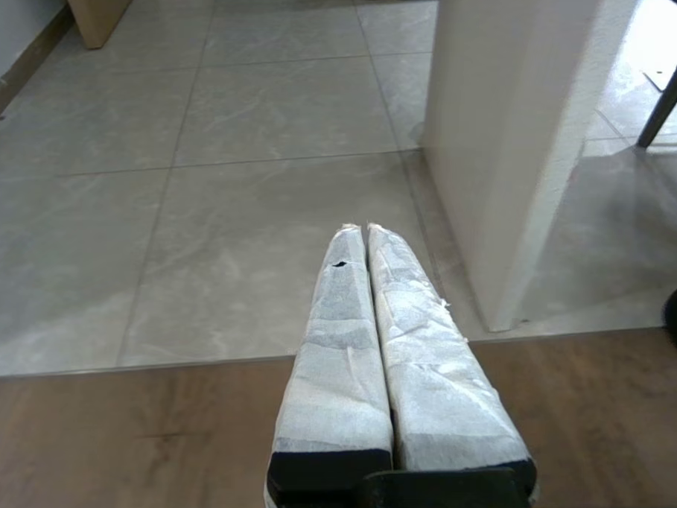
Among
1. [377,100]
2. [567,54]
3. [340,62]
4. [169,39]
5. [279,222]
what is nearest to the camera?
[567,54]

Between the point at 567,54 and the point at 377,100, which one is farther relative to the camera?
the point at 377,100

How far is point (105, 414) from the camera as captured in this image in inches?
30.68

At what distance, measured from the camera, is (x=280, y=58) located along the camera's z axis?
1.736 meters

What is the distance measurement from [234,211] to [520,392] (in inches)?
28.34

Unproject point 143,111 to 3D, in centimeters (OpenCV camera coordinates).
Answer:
(-60.5, -44.1, 148.8)

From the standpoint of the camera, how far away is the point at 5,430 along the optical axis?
75.9cm

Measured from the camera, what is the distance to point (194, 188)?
120.5 cm

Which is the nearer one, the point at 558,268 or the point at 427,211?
the point at 558,268

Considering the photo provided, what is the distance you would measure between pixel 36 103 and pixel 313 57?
93.7cm

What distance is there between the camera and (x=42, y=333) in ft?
2.937

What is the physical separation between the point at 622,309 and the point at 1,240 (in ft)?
4.338

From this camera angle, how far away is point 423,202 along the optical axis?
115.4 cm

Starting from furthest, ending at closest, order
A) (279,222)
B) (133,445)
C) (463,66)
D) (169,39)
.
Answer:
(169,39)
(279,222)
(463,66)
(133,445)

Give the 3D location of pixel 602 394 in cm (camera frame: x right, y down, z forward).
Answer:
(43.4, 23.1, 80.5)

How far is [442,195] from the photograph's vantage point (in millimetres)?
1136

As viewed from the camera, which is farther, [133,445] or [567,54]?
[133,445]

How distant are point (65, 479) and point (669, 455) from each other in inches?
35.85

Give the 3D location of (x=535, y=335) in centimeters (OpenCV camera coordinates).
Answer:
(35.6, 14.8, 88.5)

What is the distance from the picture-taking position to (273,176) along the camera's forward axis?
4.054 ft

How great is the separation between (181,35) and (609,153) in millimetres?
1591

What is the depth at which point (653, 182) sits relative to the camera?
1.196 m

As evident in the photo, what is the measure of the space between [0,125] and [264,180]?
905 millimetres
